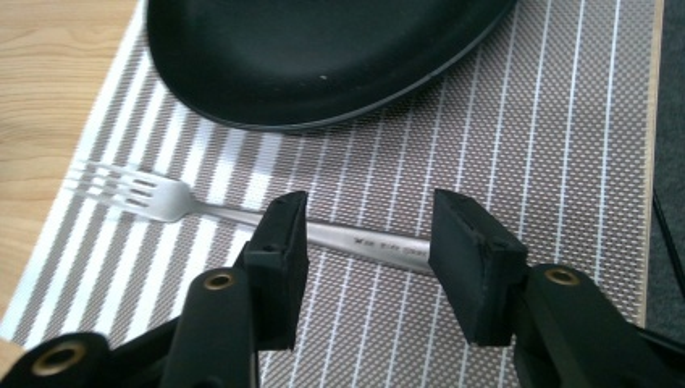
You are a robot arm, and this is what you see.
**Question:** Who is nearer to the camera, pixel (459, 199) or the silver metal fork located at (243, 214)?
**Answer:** pixel (459, 199)

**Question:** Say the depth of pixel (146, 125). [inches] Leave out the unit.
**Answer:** 8

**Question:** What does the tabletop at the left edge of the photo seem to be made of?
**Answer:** It seems to be made of light-coloured wood, or a material with a wood-grain look.

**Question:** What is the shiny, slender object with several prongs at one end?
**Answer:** It is a fork.

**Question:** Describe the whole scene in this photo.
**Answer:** A silver fork lies on a striped, woven-looking placemat, with part of a dark, rounded pan or dish above it. Two black gripper fingers reach in from the bottom, on either side of the fork's handle. The placemat rests on a light wood-look surface, with a dark grey area along the right side.

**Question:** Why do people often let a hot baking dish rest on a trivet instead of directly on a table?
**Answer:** A trivet keeps the heat from scorching or marking the table's surface.

